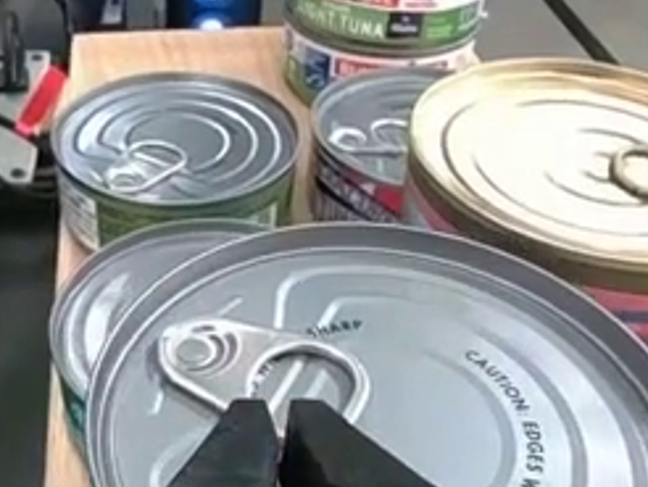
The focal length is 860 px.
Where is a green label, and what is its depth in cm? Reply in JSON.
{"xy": [349, 19], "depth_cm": 33.5}
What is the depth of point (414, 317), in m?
0.132
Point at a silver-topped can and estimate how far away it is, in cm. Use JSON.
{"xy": [359, 111], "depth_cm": 30.9}
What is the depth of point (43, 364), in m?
0.461
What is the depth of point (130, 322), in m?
0.129
